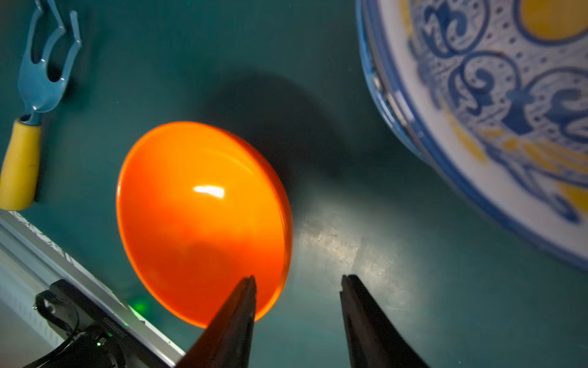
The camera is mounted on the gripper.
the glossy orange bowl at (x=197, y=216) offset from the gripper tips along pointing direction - 6.0 cm
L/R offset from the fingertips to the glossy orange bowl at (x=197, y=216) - Left 7.5 cm
